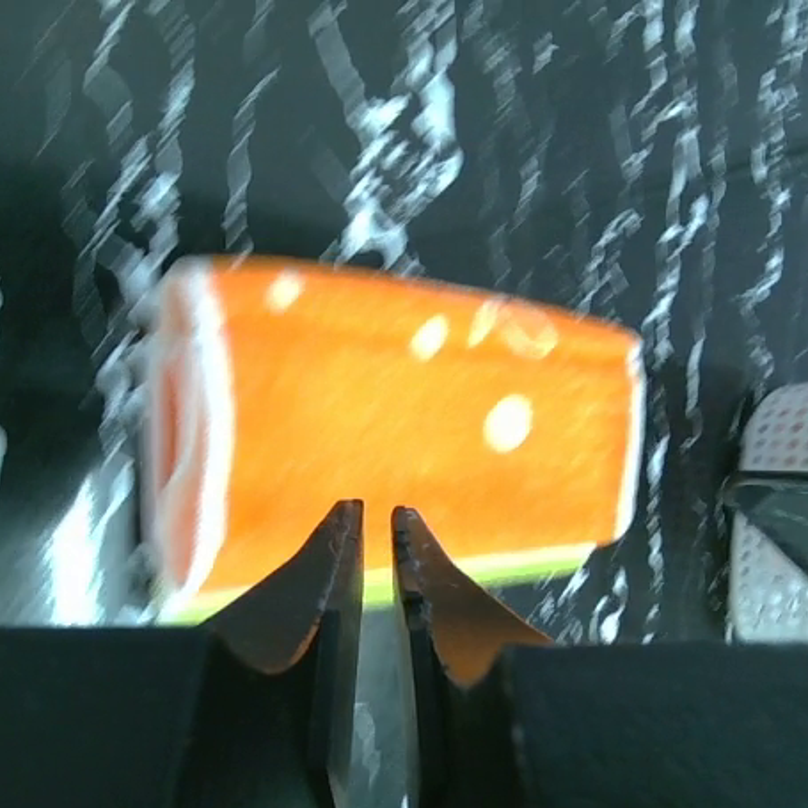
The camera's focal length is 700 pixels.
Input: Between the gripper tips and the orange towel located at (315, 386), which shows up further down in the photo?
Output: the gripper tips
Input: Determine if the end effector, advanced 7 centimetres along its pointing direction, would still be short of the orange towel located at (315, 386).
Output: yes
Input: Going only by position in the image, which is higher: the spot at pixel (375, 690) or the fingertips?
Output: the fingertips
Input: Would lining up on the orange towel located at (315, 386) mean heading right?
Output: no
